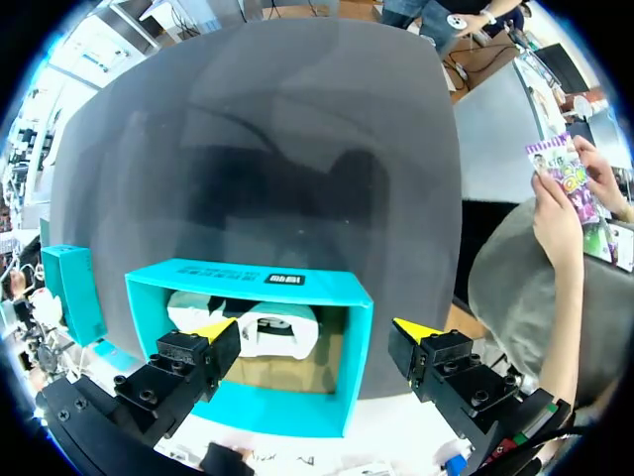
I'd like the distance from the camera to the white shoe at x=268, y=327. Depth: 0.32 metres.
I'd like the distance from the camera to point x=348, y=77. Depth: 0.33 metres.
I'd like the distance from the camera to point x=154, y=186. Depth: 0.35 metres.
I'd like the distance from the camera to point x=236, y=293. Depth: 0.23 metres.
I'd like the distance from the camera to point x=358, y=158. Depth: 0.35 metres.
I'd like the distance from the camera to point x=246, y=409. Depth: 0.31 metres.
